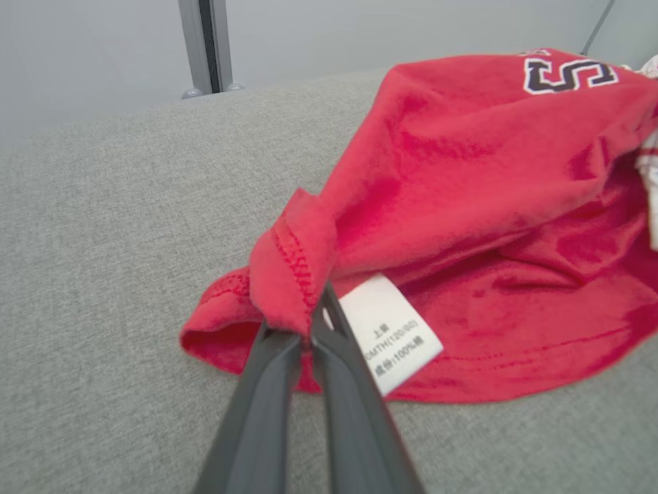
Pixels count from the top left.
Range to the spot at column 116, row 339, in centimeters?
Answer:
12.2 centimeters
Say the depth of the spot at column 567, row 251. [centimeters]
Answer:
16.0 centimeters
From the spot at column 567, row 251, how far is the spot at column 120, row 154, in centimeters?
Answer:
26.1 centimeters
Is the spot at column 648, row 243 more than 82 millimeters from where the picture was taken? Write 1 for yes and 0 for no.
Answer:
1
